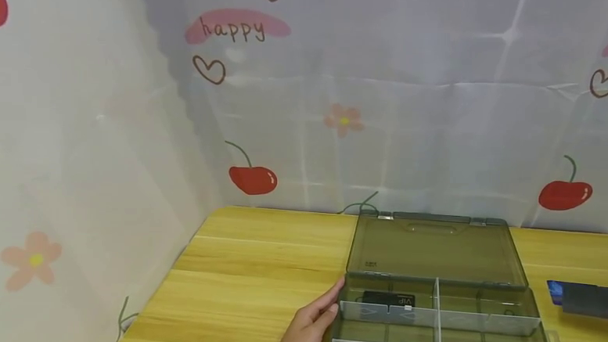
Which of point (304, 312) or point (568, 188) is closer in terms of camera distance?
point (304, 312)

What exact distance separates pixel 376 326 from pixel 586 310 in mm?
334

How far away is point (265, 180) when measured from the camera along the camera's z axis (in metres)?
0.783

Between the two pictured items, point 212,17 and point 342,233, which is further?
point 342,233

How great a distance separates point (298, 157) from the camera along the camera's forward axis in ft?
2.382

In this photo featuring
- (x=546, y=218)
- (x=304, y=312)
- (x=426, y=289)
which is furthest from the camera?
(x=546, y=218)

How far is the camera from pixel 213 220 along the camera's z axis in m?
0.821

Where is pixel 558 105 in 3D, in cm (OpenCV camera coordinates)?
(39.0, -11.4, 52.3)

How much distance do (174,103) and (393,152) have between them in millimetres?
374

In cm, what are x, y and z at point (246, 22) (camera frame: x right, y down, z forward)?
(-7.9, -23.7, 57.6)

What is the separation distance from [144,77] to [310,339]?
0.474 metres

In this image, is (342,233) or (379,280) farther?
(342,233)

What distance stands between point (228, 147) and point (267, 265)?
257 mm

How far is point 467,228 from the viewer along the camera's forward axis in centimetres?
69.5

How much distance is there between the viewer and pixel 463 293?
556 mm

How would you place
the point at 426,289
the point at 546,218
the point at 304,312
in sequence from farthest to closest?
the point at 546,218 → the point at 426,289 → the point at 304,312

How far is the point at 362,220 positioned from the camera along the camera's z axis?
2.444ft

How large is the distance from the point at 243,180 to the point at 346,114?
0.918ft

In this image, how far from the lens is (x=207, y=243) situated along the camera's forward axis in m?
0.763

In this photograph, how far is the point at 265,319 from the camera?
0.600 metres

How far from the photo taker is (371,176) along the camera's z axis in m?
0.713

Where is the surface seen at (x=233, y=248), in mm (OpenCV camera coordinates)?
(-130, 166, 739)

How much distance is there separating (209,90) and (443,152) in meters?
0.415
